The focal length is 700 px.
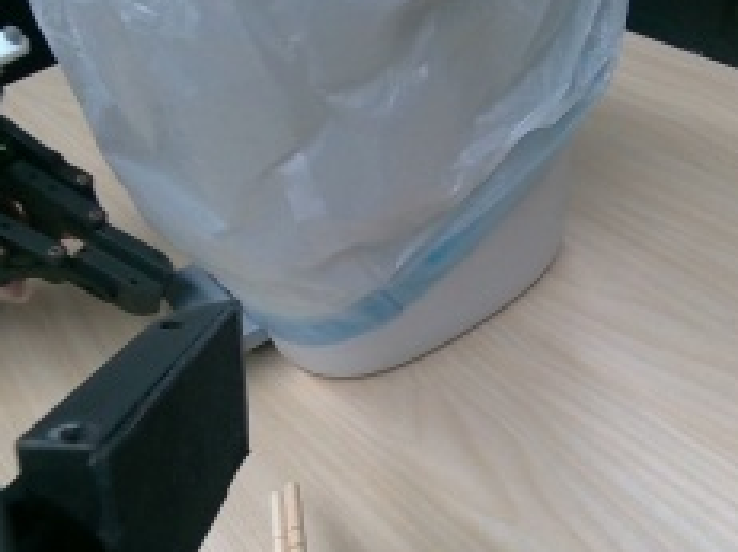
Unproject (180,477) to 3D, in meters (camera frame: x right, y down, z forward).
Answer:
(-0.021, 0.022, 0.079)

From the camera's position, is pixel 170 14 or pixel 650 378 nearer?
pixel 170 14

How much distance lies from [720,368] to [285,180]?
218 millimetres

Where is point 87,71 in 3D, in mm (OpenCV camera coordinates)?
(-93, -69, 244)

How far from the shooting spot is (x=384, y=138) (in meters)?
0.23

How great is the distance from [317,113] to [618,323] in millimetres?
198

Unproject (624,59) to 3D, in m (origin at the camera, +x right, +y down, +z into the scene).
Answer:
(0.196, -0.166, 0.515)

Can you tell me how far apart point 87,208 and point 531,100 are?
0.21 m

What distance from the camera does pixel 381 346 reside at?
326 mm

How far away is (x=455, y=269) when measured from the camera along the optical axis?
0.31 m

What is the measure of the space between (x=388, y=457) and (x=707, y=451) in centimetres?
13.8

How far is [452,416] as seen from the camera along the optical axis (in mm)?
318

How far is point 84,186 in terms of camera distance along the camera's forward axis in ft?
1.16

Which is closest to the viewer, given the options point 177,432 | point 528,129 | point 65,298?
point 177,432

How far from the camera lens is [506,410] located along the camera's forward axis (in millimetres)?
315

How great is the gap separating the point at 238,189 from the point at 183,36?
56 mm

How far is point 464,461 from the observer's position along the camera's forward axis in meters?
0.30

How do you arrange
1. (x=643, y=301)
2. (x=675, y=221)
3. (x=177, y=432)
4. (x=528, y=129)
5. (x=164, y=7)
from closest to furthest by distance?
(x=177, y=432)
(x=164, y=7)
(x=528, y=129)
(x=643, y=301)
(x=675, y=221)

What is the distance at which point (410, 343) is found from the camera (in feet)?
1.09

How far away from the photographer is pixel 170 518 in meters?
0.08

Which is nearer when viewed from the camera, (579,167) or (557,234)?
(557,234)

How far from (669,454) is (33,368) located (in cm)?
32.4

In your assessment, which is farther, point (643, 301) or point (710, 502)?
point (643, 301)
